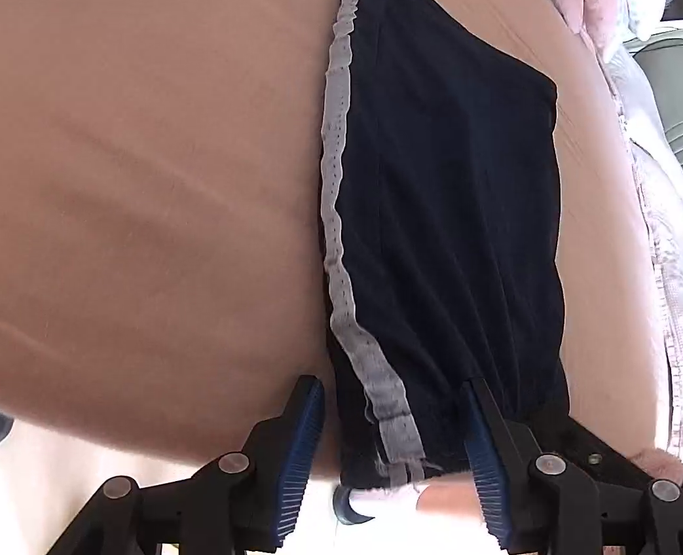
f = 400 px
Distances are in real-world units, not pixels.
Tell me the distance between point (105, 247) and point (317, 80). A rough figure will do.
about 11 cm
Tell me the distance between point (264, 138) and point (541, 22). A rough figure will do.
about 55 cm
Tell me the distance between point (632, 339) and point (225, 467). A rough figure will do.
about 49 cm
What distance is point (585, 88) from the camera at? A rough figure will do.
about 52 cm
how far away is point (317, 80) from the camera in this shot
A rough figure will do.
about 16 cm
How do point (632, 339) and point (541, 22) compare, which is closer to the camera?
point (632, 339)
